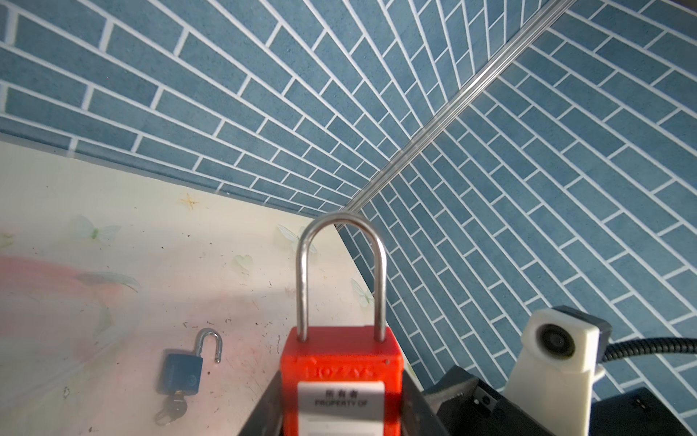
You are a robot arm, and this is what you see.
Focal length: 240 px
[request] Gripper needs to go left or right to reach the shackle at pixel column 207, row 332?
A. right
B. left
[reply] B
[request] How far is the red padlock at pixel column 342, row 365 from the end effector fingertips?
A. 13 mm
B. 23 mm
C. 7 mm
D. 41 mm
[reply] B
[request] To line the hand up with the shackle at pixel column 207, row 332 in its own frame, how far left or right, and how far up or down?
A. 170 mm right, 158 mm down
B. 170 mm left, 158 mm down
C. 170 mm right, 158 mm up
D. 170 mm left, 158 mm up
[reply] B
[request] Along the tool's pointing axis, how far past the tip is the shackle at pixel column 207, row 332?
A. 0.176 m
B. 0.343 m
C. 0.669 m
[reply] A
